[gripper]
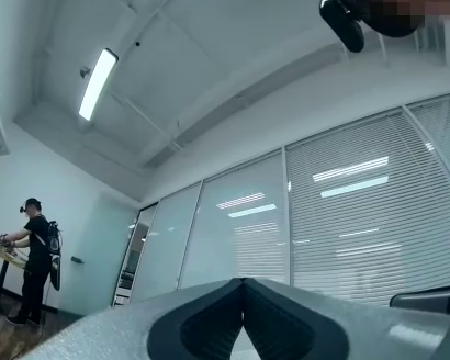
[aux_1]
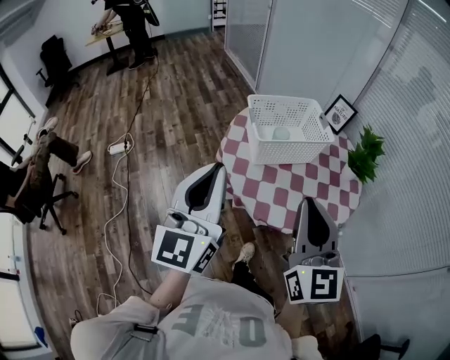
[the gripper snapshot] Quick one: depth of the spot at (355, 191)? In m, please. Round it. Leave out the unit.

0.9

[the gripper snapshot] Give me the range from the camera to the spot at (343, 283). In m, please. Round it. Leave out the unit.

0.6

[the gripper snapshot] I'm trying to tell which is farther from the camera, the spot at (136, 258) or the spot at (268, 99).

spot at (136, 258)

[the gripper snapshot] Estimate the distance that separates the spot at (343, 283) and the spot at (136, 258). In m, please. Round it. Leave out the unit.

3.5

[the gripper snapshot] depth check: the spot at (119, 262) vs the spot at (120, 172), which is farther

spot at (120, 172)

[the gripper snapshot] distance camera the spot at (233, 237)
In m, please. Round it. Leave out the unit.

1.3

